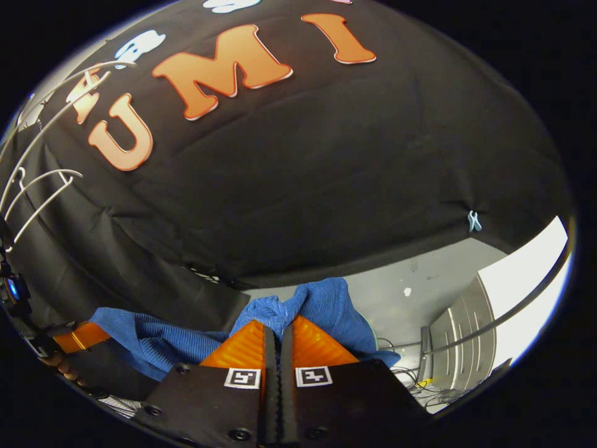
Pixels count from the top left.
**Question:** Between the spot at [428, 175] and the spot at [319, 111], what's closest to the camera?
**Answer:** spot at [319, 111]

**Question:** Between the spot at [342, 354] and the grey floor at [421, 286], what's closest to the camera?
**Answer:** spot at [342, 354]

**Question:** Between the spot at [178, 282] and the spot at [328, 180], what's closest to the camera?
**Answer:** spot at [328, 180]

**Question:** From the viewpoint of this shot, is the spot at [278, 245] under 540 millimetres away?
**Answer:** No.

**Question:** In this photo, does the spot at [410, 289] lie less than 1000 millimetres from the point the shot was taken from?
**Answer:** Yes.

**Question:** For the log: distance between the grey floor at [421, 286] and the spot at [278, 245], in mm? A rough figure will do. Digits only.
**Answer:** 709

